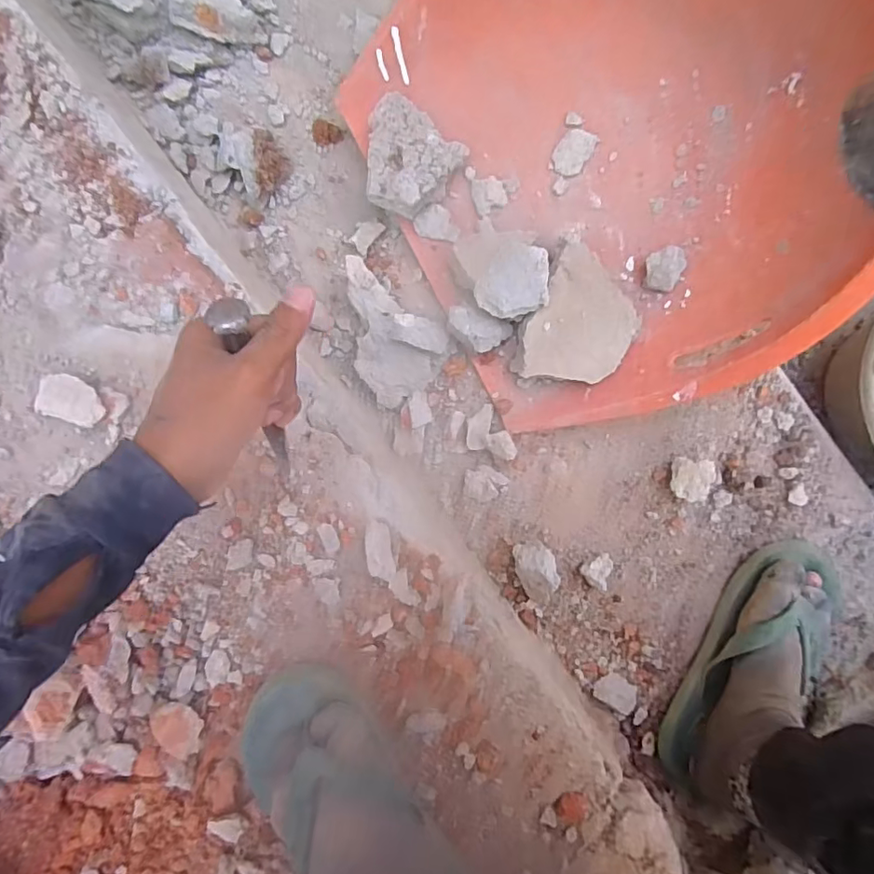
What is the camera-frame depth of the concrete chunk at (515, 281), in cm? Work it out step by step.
Opposite edges: (511, 242), (511, 320)
Actual span across the view ≈ 7.4 cm
Span in pixels = 320 - 242 = 78 px
Focal length ≈ 550 px
Depth = focal length × actual span / span in pixels = 550 × 7.4 / 78 = 52.2 cm
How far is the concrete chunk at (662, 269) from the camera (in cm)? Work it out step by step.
Opposite edges: (665, 246), (665, 293)
Actual span across the view ≈ 4.6 cm
Span in pixels = 293 - 246 = 47 px
Depth = focal length × actual span / span in pixels = 550 × 4.6 / 47 = 53.8 cm
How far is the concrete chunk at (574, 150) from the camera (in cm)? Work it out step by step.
Opposite edges: (586, 131), (557, 174)
Actual span across the view ≈ 5.1 cm
Span in pixels = √((586 - 557)² + (174 - 131)²) = 52 px
Depth = focal length × actual span / span in pixels = 550 × 5.1 / 52 = 53.9 cm
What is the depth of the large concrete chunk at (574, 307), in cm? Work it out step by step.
Opposite edges: (586, 245), (519, 376)
Actual span across the view ≈ 14.4 cm
Span in pixels = √((586 - 519)² + (376 - 245)²) = 147 px
Depth = focal length × actual span / span in pixels = 550 × 14.4 / 147 = 53.9 cm
